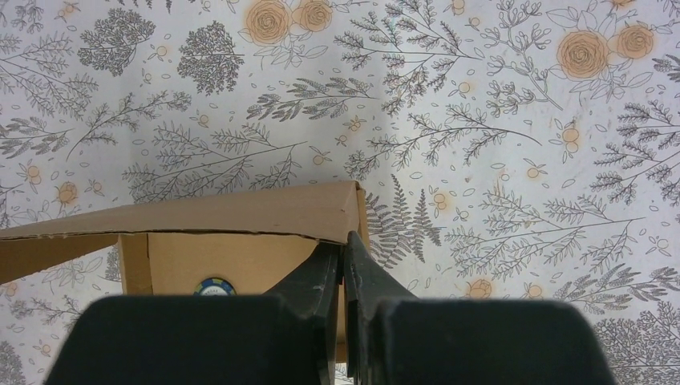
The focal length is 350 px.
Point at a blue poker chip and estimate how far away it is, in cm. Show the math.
Location: (213, 286)
Endpoints: (196, 287), (231, 286)
Apparent size = √((231 − 196)² + (287 − 286)²) = 35 px
Physical size ≈ 3.1 cm
Distance from the camera = focal length × physical size / apparent size = 350 × 3.1 / 35 = 31.0 cm
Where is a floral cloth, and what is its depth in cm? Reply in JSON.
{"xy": [489, 106], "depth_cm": 28.5}
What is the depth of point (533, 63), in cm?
28.2
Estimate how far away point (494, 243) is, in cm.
28.7
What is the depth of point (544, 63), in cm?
28.1
